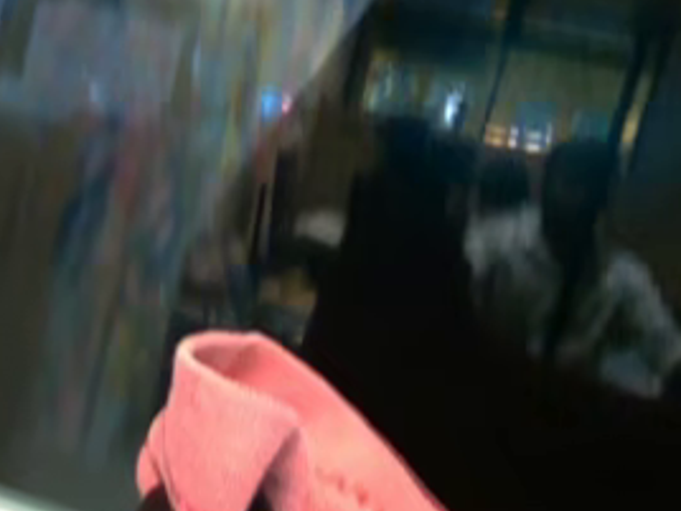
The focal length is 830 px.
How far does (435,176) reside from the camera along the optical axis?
439 millimetres

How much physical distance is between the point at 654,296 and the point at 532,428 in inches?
3.67

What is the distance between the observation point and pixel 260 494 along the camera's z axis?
0.090m

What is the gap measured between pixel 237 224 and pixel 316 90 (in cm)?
8.3

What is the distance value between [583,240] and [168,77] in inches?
9.08

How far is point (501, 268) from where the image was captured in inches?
17.65

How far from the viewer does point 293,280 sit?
45.3 centimetres

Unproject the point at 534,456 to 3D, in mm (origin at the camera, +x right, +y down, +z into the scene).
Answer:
(102, 108, 471)

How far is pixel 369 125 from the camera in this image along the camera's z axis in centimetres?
43.6

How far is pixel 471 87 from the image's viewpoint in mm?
430

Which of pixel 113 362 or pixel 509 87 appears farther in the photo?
pixel 113 362

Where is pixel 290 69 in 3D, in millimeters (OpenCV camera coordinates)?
(-27, -97, 432)

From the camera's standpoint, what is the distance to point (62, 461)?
0.482 meters

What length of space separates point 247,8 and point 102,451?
0.268m

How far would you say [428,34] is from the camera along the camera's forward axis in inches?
16.76

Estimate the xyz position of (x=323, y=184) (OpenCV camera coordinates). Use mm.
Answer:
(-10, -38, 442)

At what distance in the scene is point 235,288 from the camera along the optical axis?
45.6 centimetres

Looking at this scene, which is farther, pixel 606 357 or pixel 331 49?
pixel 606 357

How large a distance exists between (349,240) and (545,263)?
0.329 feet

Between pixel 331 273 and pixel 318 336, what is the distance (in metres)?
0.037
